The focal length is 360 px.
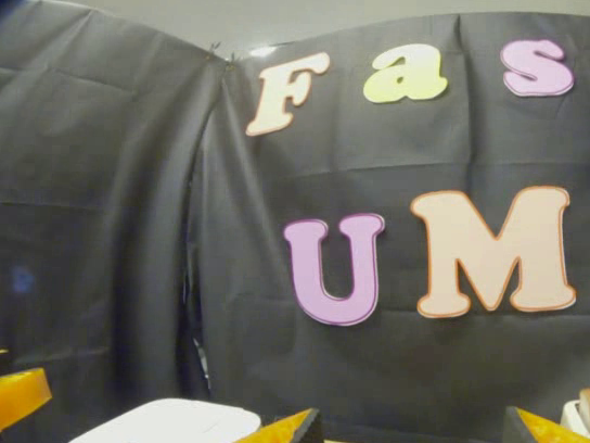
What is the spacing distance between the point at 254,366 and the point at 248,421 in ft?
1.488

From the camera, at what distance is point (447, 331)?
70.3 centimetres

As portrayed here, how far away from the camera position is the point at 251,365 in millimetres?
884

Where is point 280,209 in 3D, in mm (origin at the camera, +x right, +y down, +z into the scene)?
(-41, -38, 936)

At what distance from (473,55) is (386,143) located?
18.12 inches

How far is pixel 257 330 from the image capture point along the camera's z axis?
34.76 inches

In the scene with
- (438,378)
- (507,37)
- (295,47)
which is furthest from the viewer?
(295,47)

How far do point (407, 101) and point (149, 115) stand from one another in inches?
32.57

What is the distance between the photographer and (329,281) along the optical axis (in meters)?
0.833

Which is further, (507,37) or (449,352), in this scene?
(507,37)

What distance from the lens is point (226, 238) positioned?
3.161 ft

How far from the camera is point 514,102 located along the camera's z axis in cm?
77.1

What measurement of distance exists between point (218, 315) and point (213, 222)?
289mm

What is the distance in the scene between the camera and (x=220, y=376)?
0.898 m

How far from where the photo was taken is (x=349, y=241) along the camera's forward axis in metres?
0.831

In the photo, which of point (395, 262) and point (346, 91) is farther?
point (346, 91)

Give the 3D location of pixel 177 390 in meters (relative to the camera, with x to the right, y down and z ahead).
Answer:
(-0.426, 0.564, 0.959)

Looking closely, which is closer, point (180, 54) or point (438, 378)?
point (438, 378)

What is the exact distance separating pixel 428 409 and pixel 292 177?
2.513ft

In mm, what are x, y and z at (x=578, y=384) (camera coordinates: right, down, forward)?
(595, 401, 488)

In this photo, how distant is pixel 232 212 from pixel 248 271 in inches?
7.69

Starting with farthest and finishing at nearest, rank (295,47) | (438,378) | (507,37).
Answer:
(295,47) > (507,37) > (438,378)

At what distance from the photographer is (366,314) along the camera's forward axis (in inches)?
30.81
